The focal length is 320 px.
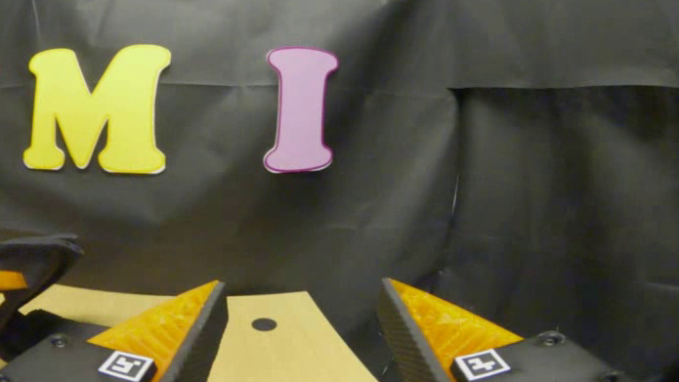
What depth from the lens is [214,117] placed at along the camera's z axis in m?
0.595

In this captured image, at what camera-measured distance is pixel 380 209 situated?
816 mm

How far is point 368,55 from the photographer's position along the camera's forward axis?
2.339 ft

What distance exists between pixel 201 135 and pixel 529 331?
1009 mm

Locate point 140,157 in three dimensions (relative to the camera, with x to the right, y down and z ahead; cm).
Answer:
(-40.5, -6.8, 54.2)

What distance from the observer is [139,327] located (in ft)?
0.288

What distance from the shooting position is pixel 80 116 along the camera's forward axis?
0.466 metres

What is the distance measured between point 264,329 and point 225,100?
0.566m

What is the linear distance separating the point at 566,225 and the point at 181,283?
0.944m

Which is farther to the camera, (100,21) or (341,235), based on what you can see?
(341,235)

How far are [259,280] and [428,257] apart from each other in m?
0.483

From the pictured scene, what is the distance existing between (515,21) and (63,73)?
1089 millimetres

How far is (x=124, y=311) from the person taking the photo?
554 mm

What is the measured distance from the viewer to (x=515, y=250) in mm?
720

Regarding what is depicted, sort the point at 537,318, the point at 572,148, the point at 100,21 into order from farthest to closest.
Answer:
the point at 537,318 > the point at 572,148 > the point at 100,21

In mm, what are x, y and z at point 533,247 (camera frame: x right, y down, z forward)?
(499, 176, 679)

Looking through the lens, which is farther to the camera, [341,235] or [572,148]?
[341,235]

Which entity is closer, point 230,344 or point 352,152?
point 230,344

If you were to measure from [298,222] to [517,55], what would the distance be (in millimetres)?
728

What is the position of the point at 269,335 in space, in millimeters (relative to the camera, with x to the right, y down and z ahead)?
(-136, 349, 582)

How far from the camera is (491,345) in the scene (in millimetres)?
85

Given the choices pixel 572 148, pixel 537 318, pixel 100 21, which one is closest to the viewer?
pixel 100 21

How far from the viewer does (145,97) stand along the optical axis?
0.522 metres
